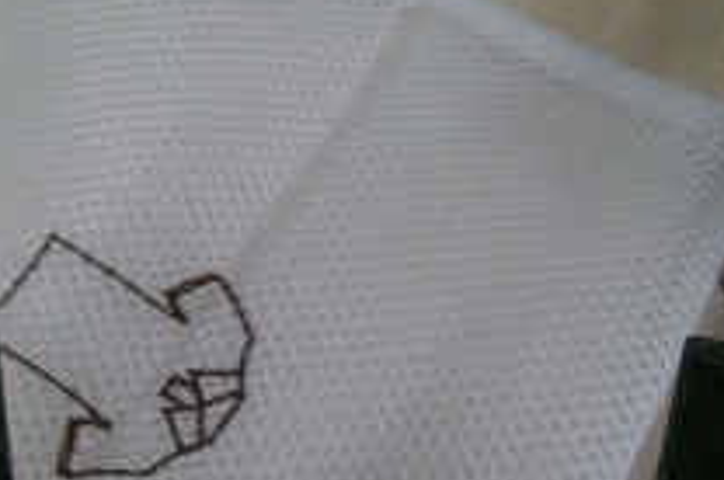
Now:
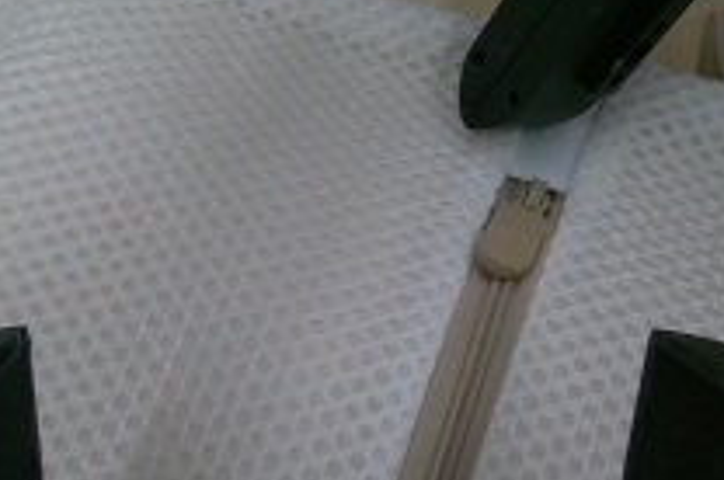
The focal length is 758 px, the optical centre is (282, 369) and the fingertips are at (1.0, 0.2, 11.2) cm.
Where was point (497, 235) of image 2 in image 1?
out of view
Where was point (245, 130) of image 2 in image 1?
[547, 168]
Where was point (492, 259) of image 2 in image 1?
out of view
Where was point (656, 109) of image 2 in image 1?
out of view
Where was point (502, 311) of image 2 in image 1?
out of view
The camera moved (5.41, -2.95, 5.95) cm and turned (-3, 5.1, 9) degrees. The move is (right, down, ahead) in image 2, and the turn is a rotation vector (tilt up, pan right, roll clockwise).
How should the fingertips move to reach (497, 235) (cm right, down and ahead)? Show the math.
Match in image 1: out of view, so can't triangulate
Depth ≈ 14.6 cm
Right of the camera = (x - centre x) · depth / focal length = (497 - 282) · 14.6 / 758 = 4.1 cm
Down from the camera = (y - centre y) · depth / focal length = (235 - 369) · 14.6 / 758 = -2.6 cm
From the fingertips = (right, down, depth) - fingertips = (4.1, -2.6, 14.6) - (1.0, 0.2, 11.2) = (3.1, -2.8, 3.4) cm
Between the fingers? no
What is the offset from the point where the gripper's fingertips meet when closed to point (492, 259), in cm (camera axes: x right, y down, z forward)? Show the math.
Match in image 1: out of view, so can't triangulate
Depth ≈ 14.5 cm
Right of the camera = (x - centre x) · depth / focal length = (492 - 282) · 14.5 / 758 = 4.0 cm
Down from the camera = (y - centre y) · depth / focal length = (259 - 369) · 14.5 / 758 = -2.1 cm
From the fingertips = (right, down, depth) - fingertips = (4.0, -2.1, 14.5) - (1.0, 0.2, 11.2) = (3.0, -2.3, 3.3) cm
Between the fingers? no
